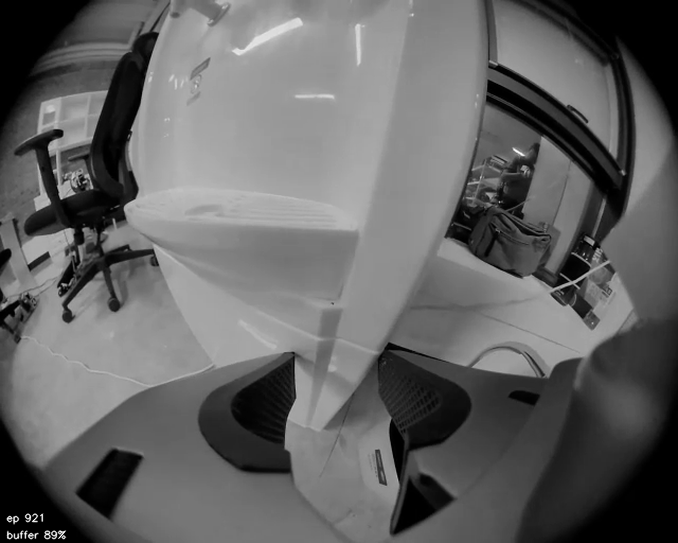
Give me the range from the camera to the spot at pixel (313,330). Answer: Around 0.095 m
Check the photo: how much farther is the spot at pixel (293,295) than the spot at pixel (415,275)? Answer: Around 0.024 m
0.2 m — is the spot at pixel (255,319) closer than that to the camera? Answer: Yes
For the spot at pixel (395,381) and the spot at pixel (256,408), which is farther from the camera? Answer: The spot at pixel (395,381)
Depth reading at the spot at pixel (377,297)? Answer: Around 0.074 m
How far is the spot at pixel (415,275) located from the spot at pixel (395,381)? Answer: Around 0.072 m
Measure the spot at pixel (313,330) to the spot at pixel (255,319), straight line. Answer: Around 0.048 m
